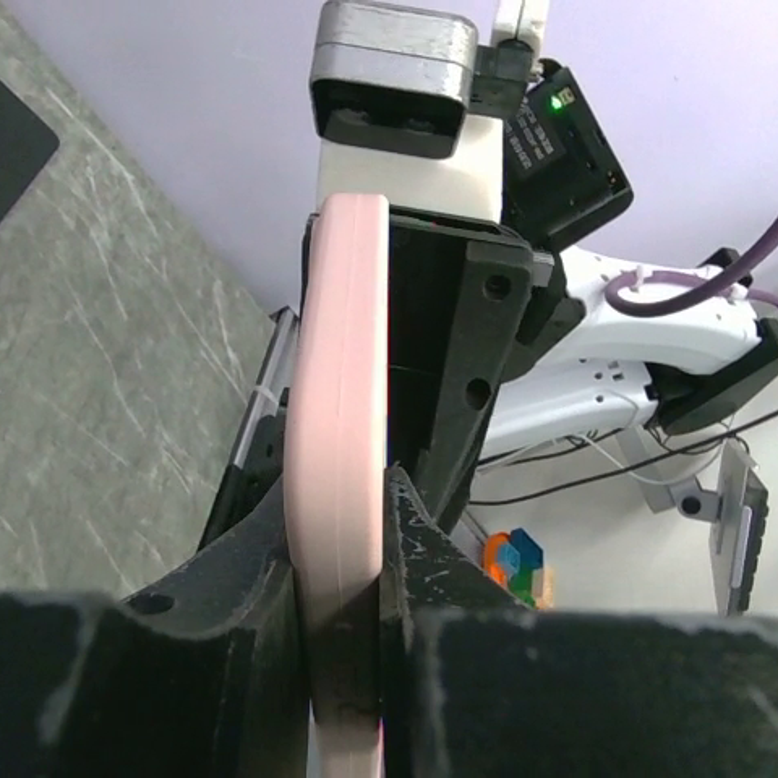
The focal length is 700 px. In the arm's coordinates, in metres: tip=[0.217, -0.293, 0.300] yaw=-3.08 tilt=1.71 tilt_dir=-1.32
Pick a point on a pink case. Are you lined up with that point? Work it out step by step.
Pink case: at (337, 407)
Spot straight below the gripper: left of the picture
Error right in the picture ≈ -0.038 m (as if seen from straight overhead; perspective puts the point's pixel right of the landing spot)
Error up in the picture ≈ -0.038 m
Picture right, in the arm's axes = (cos(yaw), sin(yaw)) = (cos(-3.08), sin(-3.08)) = (-0.998, -0.062)
Picture up, in the arm's axes = (-sin(yaw), cos(yaw)) = (0.062, -0.998)
Move = error right · picture right + error up · picture up = -0.038 · (-0.998, -0.062) + (-0.038) · (0.062, -0.998) = (0.036, 0.040) m
Target = tip + move = (0.217, -0.293) + (0.036, 0.040) = (0.253, -0.253) m
Distance to move = √(0.036² + 0.040²) = 0.054 m
Lined up (within 0.02 m)? 0.054 ≥ 0.02, so no
